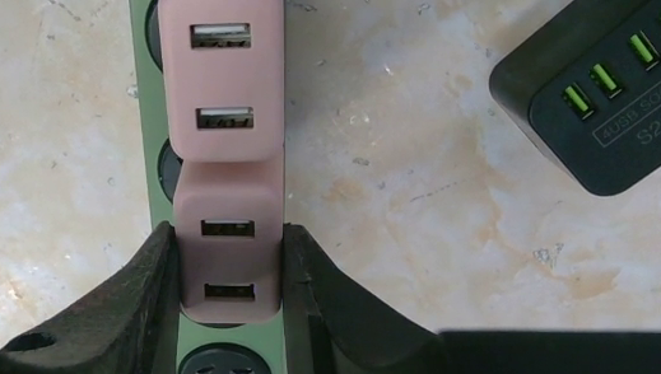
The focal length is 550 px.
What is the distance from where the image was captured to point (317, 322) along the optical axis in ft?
0.27

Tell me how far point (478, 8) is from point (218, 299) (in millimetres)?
127

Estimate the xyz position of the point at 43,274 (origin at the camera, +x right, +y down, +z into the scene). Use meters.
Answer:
(-0.121, 0.037, 0.221)

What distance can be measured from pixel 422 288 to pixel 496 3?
4.59 inches

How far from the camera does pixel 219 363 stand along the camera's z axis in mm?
210

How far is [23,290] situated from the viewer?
0.22 meters

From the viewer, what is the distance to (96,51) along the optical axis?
0.18 meters

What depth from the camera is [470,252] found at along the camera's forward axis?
23.4 cm

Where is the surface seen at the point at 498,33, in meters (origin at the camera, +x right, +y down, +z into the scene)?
(0.056, -0.052, 0.193)

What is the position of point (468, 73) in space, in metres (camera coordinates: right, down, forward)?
(0.047, -0.040, 0.198)

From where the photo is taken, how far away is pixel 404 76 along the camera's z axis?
197mm

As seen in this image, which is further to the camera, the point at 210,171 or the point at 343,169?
the point at 343,169

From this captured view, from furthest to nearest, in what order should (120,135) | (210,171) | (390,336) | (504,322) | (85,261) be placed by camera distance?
(504,322) > (85,261) > (120,135) > (210,171) > (390,336)

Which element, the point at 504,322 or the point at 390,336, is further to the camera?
the point at 504,322

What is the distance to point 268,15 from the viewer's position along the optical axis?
0.11 m

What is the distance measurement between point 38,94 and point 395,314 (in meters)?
0.16

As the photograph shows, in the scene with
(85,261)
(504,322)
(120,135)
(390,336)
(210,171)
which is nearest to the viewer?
(390,336)

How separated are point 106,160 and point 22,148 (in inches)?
1.28

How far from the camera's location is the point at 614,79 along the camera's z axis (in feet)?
0.57

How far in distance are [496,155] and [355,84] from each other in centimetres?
6.0

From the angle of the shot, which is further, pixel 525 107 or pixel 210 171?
pixel 525 107

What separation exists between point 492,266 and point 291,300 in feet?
0.47

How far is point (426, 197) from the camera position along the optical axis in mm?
220
